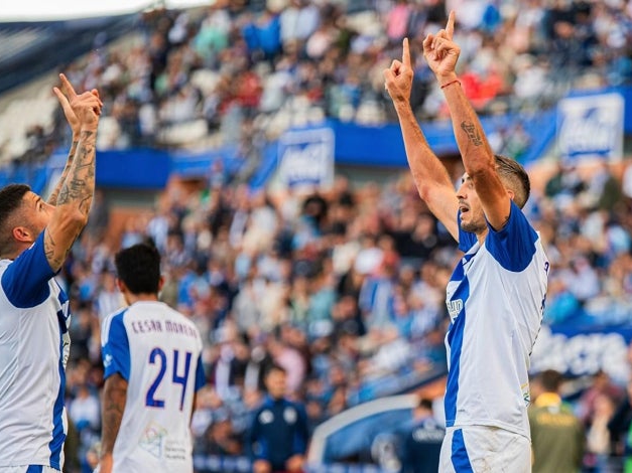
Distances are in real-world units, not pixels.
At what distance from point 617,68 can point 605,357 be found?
666 cm

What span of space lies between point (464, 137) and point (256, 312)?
1643 cm

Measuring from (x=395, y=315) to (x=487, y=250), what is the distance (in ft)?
43.4

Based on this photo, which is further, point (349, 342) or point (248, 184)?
point (248, 184)

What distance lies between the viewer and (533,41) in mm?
23858

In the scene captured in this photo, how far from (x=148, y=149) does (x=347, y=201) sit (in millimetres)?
9592

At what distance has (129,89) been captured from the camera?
33795mm

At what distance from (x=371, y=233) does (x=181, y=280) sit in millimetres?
4790

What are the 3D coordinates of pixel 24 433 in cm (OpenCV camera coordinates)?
(-139, 94, 677)

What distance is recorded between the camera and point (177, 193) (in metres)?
28.8

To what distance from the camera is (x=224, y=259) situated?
24963 mm

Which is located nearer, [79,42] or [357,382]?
[357,382]

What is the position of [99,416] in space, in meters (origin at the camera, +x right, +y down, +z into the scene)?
(-3.01, 2.50, 19.74)

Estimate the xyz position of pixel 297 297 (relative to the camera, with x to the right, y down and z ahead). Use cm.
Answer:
(-28, 94, 2178)

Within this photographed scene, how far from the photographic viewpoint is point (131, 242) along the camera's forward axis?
1097 inches

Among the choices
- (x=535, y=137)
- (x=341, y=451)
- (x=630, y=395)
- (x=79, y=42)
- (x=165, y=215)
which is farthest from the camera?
(x=79, y=42)

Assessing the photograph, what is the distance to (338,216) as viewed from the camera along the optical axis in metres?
23.3

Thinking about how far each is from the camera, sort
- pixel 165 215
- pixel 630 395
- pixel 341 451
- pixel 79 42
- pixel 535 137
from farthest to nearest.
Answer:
pixel 79 42 → pixel 165 215 → pixel 535 137 → pixel 341 451 → pixel 630 395

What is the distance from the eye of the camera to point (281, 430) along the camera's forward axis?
47.6 feet

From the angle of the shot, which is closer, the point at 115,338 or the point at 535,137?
the point at 115,338

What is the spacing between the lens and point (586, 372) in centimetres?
1686

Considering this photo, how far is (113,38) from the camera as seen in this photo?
125ft

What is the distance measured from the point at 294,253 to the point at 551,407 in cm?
1070
